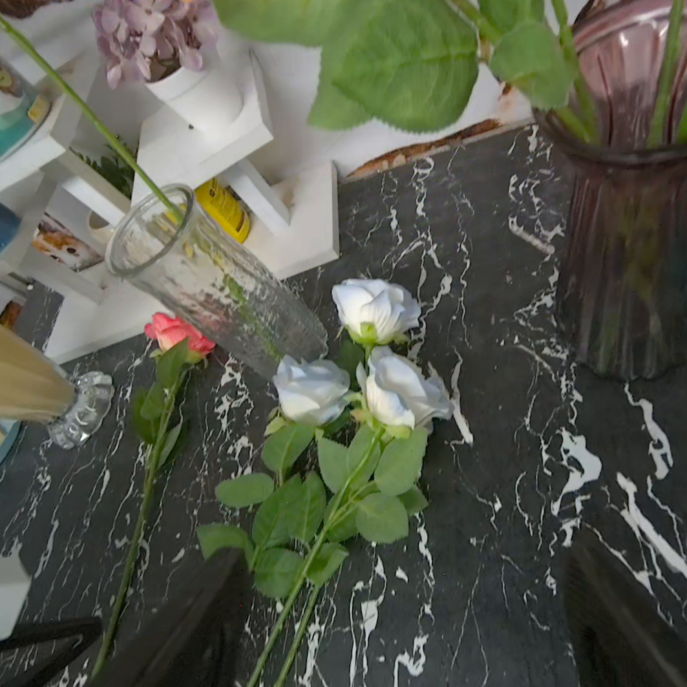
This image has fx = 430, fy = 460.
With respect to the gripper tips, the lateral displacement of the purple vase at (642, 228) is 11.6 centimeters to the right.
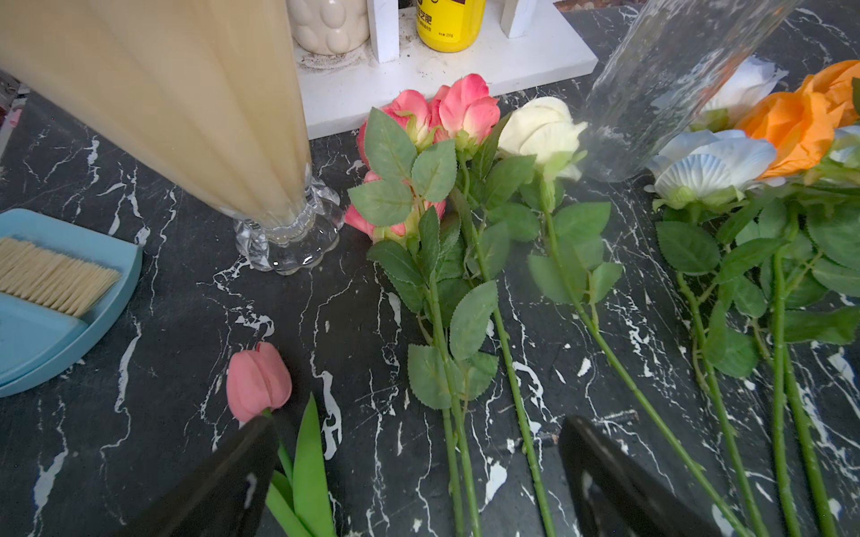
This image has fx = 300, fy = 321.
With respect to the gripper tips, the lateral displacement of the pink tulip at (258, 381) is 10.1 centimeters to the left.
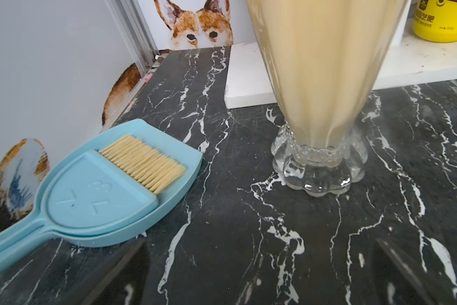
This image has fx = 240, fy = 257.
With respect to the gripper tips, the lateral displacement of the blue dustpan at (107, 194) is 13.8 centimeters to the left.
